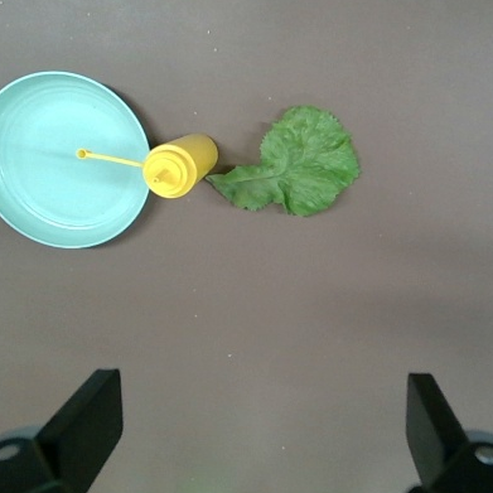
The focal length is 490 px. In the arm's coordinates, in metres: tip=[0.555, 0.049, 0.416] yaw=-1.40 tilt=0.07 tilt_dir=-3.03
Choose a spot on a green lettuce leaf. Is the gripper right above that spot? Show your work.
Green lettuce leaf: at (310, 163)
Going straight down, the gripper lands at: (288, 193)
Gap right in the picture ≈ 0.025 m
Gap up in the picture ≈ 0.035 m
Picture right, in the arm's axes = (cos(yaw), sin(yaw)) = (cos(-1.40), sin(-1.40)) = (0.170, -0.985)
Picture up, in the arm's axes = (-sin(yaw), cos(yaw)) = (0.985, 0.170)
Move = gap right * picture right + gap up * picture up = 0.025 * (0.170, -0.985) + 0.035 * (0.985, 0.170) = (0.039, -0.019) m
New position = tip + move = (0.555, 0.049) + (0.039, -0.019) = (0.594, 0.030) m
Length of the move = sqrt(0.039^2 + (-0.019)^2) = 0.043 m
Lined up (within 0.02 m)? 0.043 >= 0.02, so no
